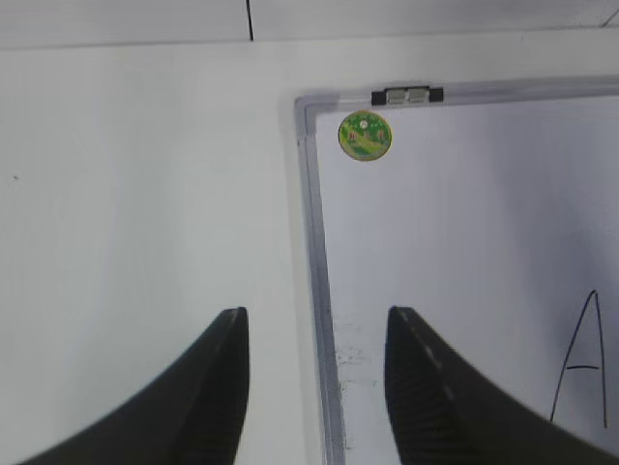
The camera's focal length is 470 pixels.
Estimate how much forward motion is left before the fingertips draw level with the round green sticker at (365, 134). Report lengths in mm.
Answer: Moving straight along its axis, the tool tip reaches the level of the round green sticker at (365, 134) after 376 mm.
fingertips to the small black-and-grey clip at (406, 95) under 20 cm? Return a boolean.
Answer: false
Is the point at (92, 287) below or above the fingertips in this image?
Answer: In the image, the point at (92, 287) is above the fingertips.
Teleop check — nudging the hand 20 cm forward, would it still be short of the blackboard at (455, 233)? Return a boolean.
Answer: true
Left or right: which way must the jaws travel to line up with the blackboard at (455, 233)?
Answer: To line up with the blackboard at (455, 233), the gripper must shift right.
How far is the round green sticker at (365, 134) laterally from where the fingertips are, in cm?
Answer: Lining my fingers up with the round green sticker at (365, 134) takes a sideways move of 5.0 cm right.
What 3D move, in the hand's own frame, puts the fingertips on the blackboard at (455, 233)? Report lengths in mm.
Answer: Measured from the fingertips in the end effector's frame, the blackboard at (455, 233) lies 134 mm right, 103 mm down and 321 mm forward.
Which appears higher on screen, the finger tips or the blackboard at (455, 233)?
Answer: The blackboard at (455, 233) is higher in the photo.
